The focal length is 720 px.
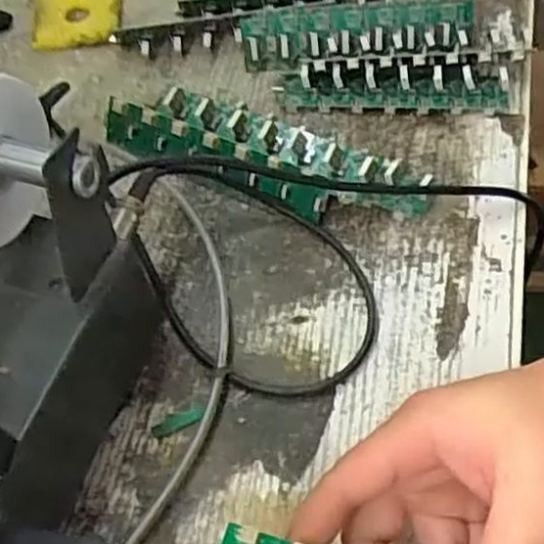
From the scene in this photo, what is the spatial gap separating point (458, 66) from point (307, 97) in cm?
9.1

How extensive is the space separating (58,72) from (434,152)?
237mm

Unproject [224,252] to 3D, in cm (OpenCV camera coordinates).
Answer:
(-2.5, -1.0, 39.2)

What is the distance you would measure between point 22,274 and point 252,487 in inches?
5.30

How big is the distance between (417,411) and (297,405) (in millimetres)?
88

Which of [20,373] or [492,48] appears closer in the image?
[20,373]

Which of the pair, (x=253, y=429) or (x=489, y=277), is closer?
(x=253, y=429)

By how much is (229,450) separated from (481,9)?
1.084ft

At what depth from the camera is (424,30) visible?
0.449 m

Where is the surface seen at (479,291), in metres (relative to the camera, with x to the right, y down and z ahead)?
(0.108, 0.010, 0.368)

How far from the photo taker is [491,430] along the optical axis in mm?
252

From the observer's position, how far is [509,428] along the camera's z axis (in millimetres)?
251

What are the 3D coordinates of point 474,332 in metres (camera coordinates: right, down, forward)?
(0.102, 0.030, 0.356)

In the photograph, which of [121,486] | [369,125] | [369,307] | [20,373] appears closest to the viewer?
[20,373]

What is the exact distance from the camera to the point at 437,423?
258mm

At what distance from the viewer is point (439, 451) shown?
257mm

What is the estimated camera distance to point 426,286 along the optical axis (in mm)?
372

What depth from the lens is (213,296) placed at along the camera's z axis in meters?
0.377

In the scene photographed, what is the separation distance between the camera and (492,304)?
363 mm

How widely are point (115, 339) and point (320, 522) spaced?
0.149 meters

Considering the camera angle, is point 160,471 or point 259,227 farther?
point 259,227

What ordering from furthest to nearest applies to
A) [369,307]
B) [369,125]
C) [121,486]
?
1. [369,125]
2. [369,307]
3. [121,486]

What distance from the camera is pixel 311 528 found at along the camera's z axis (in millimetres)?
263
